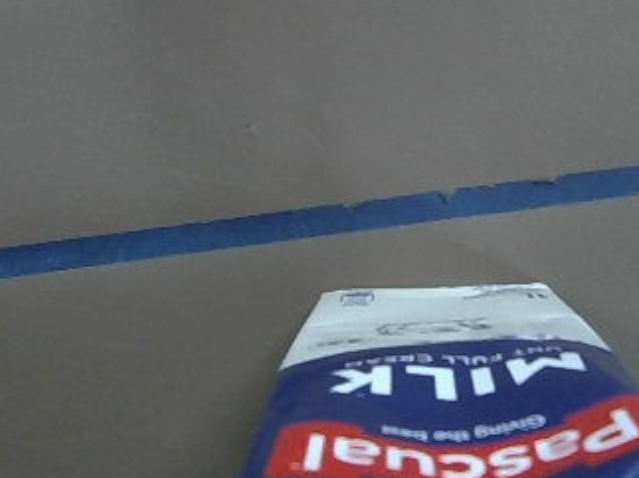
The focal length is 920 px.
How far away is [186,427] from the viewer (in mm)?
314

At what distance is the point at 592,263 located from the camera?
0.296 m

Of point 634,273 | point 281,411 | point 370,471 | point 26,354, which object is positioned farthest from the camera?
point 26,354

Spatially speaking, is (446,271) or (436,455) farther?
(446,271)

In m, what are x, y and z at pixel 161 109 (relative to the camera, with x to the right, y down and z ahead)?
(-0.051, -0.042, 0.303)

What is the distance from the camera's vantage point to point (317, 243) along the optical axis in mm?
304

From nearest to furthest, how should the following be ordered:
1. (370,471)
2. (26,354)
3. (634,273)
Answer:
1. (370,471)
2. (634,273)
3. (26,354)

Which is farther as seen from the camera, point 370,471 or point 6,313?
point 6,313

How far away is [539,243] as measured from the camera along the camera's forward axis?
11.69 inches

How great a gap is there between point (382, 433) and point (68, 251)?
191mm

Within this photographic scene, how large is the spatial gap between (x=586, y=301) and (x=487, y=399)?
0.154m

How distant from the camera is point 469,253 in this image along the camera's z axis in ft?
0.982

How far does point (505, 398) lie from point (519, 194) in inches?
5.93

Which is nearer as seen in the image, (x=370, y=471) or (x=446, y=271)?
(x=370, y=471)

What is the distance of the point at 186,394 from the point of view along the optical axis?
12.30 inches

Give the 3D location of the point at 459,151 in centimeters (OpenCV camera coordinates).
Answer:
(4.6, -2.9, 29.6)

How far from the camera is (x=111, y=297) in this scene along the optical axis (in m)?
0.311

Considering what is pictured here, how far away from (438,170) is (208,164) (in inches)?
2.94

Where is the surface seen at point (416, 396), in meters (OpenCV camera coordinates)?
(0.017, 0.027, 0.160)

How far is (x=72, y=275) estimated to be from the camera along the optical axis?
0.312 metres

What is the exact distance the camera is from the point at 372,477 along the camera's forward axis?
0.131m

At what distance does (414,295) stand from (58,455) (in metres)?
0.128
